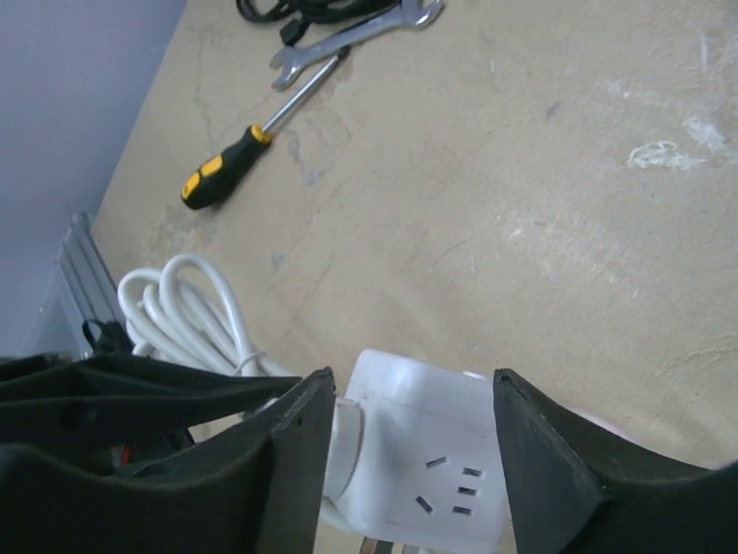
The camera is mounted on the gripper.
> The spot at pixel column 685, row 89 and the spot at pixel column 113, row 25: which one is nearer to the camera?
the spot at pixel column 685, row 89
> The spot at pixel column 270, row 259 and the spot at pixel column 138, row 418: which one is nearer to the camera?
the spot at pixel column 138, row 418
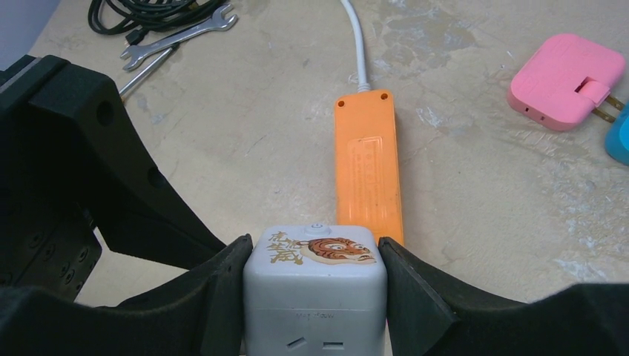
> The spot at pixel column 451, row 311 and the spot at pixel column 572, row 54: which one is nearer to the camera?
the spot at pixel column 451, row 311
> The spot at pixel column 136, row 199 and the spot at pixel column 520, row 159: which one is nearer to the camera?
the spot at pixel column 136, row 199
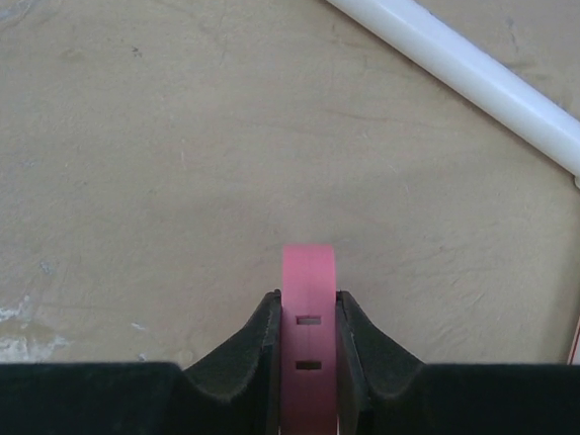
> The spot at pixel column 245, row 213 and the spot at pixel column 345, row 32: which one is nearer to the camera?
the spot at pixel column 245, row 213
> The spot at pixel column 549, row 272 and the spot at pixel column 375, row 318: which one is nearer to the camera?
the spot at pixel column 375, row 318
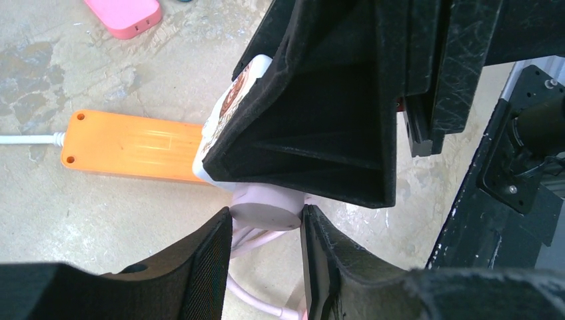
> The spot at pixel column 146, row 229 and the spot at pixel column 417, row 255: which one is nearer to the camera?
the spot at pixel column 146, row 229
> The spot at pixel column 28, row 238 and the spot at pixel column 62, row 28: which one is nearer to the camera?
the spot at pixel column 28, row 238
